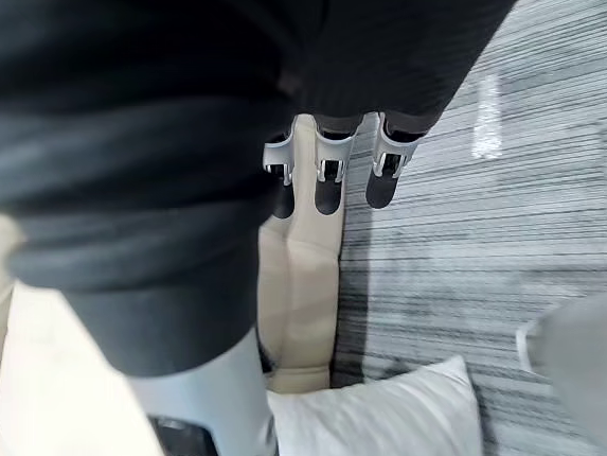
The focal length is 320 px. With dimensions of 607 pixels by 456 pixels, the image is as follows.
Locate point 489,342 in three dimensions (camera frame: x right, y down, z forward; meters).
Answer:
(0.280, 0.171, 0.472)

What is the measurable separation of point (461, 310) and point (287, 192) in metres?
0.453

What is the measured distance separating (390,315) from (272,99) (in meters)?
0.564

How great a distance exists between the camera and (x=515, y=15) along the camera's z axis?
0.550m

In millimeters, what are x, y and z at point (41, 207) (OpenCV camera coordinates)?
(-38, -3, 47)

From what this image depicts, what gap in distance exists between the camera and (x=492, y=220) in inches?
19.86

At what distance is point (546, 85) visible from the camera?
499 millimetres

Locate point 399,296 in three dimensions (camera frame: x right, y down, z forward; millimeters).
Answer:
(172, 122, 565)

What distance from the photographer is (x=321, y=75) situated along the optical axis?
0.076m

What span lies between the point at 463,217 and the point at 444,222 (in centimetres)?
3.0

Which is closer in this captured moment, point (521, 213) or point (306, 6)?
point (306, 6)

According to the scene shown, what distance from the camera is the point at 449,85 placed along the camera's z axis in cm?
8.9

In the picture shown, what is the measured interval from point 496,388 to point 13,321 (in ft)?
2.986

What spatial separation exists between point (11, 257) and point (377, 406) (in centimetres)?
40.7

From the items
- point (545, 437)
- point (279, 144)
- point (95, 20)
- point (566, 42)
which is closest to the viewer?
point (95, 20)

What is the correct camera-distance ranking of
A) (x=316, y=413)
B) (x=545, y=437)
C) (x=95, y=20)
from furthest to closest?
(x=545, y=437)
(x=316, y=413)
(x=95, y=20)

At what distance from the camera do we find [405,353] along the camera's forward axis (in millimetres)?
539

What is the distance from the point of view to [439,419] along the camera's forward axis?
0.403 m

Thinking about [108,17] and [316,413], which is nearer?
[108,17]

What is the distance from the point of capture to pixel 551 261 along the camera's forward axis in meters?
0.448

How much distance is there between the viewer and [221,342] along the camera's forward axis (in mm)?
63

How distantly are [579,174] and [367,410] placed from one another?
0.439 m
